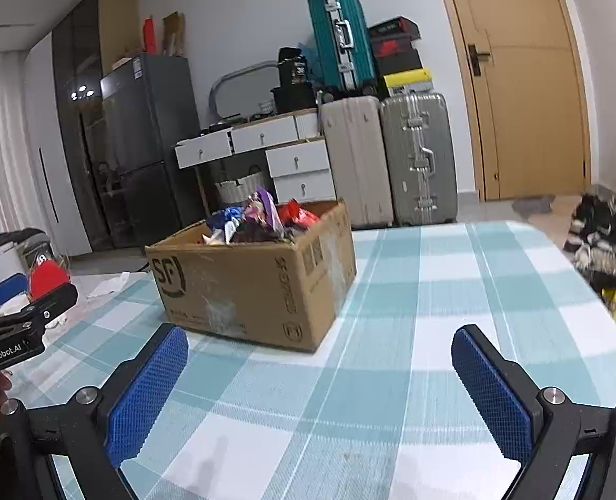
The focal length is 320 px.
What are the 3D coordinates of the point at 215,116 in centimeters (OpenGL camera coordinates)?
(-72.0, 102.2, -227.6)

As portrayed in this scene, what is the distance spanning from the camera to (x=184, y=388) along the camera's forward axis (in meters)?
0.262

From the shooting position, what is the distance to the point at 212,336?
0.338 meters

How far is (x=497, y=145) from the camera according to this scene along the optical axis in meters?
1.897

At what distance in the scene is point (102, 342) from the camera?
1.181 ft

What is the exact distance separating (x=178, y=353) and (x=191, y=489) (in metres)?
0.141

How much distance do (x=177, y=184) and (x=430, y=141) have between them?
1654mm

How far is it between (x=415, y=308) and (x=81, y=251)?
11.212ft

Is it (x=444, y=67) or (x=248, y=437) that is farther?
(x=444, y=67)

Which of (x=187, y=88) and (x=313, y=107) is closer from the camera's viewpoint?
(x=313, y=107)

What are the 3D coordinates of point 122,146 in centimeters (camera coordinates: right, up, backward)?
(-141.5, 76.5, -206.2)

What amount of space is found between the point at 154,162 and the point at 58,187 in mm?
1523

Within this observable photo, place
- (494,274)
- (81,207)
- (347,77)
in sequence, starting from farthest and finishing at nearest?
(81,207), (347,77), (494,274)

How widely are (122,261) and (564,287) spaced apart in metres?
2.794

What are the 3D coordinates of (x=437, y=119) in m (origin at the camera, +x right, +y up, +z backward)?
(0.660, 0.665, -1.460)

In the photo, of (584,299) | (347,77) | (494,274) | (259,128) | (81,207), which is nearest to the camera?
(584,299)

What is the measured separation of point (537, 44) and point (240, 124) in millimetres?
2199

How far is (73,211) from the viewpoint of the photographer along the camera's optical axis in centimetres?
252.9

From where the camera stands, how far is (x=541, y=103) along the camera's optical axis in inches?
66.09

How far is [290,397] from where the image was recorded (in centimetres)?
23.6

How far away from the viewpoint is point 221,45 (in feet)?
6.803

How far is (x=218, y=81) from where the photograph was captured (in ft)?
7.059

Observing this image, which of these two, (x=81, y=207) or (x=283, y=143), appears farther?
(x=81, y=207)
